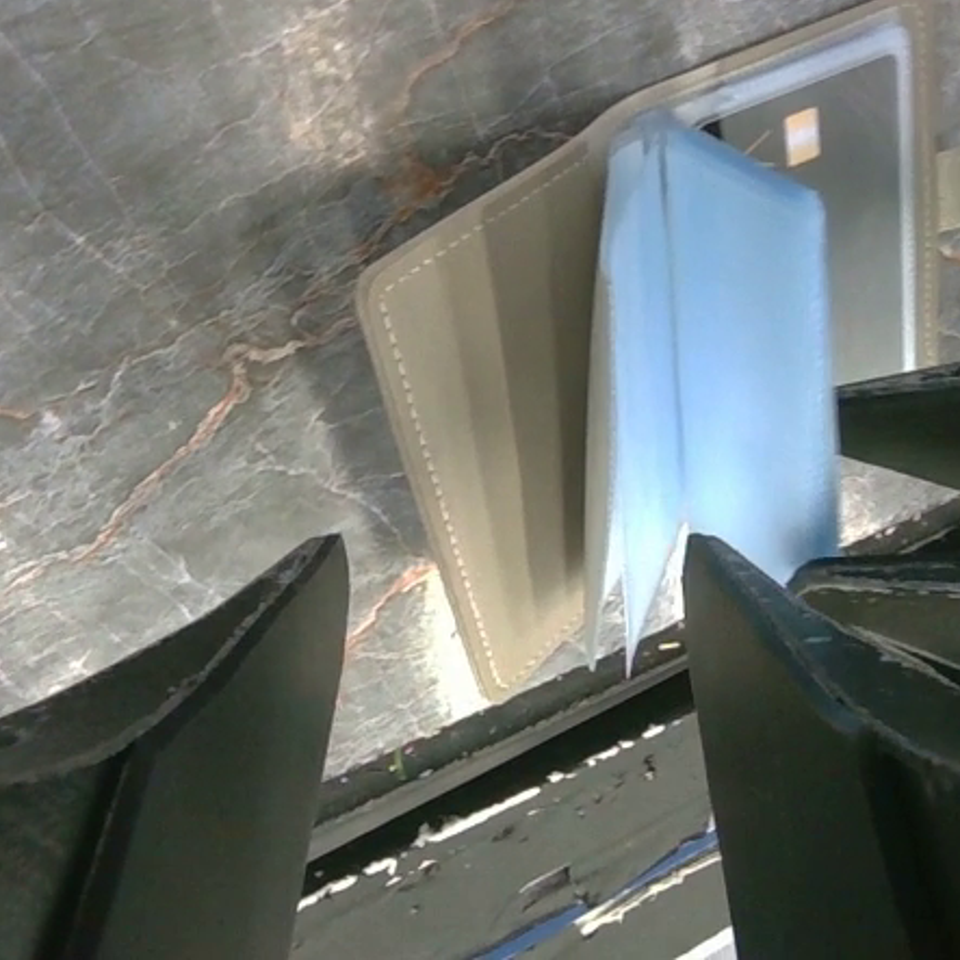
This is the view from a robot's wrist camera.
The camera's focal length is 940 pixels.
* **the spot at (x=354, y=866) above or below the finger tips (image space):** below
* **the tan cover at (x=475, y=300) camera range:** 7.4 in
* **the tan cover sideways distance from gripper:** 0.3 in left
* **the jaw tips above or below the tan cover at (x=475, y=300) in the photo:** below
